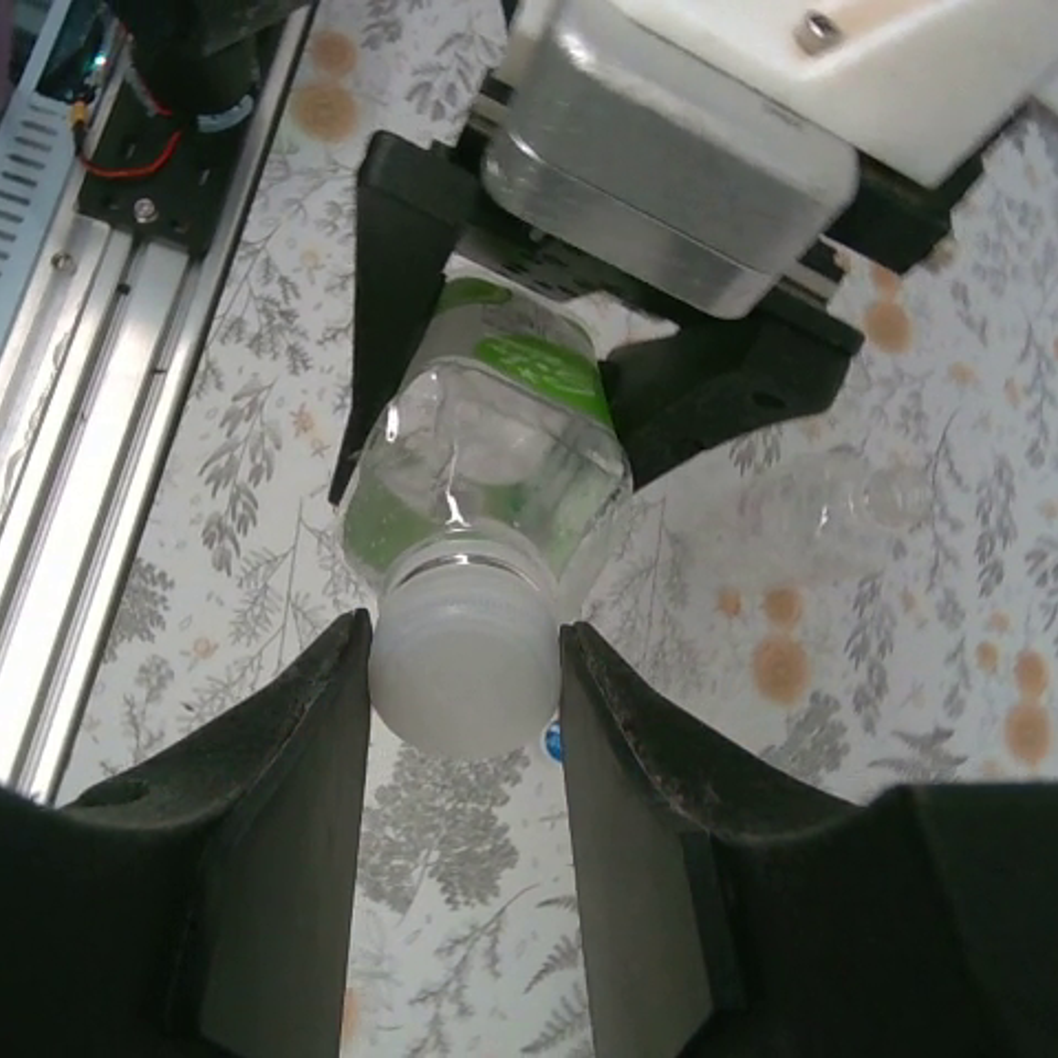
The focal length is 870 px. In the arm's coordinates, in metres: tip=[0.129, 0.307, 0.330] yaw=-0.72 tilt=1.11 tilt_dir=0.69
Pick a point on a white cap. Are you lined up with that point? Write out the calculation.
White cap: pixel (463, 660)
Where the gripper would land, going straight down: (465, 637)
Gap right in the picture ≈ -0.003 m
Gap up in the picture ≈ -0.004 m
Picture right, in the arm's axes = (cos(yaw), sin(yaw)) = (cos(-0.72), sin(-0.72)) = (0.752, -0.659)
Picture up, in the arm's axes = (-sin(yaw), cos(yaw)) = (0.659, 0.752)
Move = gap right × picture right + gap up × picture up = -0.003 × (0.752, -0.659) + (-0.004) × (0.659, 0.752) = (-0.005, -0.001) m
Goal = tip + move = (0.129, 0.307) + (-0.005, -0.001) = (0.124, 0.306) m
Distance to move = √((-0.005)² + (-0.001)²) = 0.005 m
Lined up (within 0.02 m)? 0.005 < 0.02, so yes
